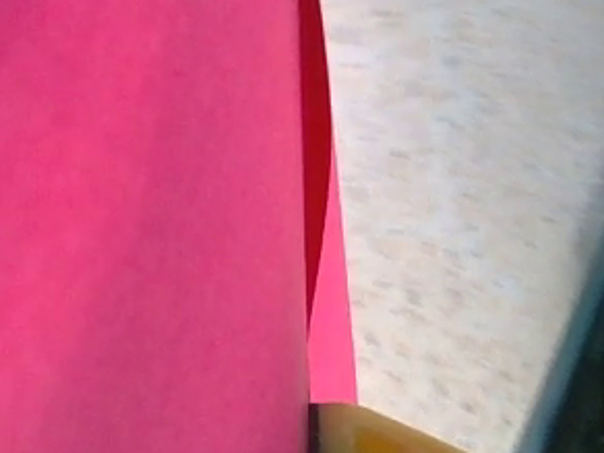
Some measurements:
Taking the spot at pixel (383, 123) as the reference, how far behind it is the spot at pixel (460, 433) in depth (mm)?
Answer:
52 mm
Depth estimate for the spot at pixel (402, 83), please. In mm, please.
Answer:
232 mm
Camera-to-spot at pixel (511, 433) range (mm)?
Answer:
317 mm
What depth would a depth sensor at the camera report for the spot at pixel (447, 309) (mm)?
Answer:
263 mm
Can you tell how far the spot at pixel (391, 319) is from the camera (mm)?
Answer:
233 mm
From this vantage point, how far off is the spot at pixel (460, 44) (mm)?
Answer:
264 mm
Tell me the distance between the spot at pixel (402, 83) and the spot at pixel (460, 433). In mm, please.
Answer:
121 mm
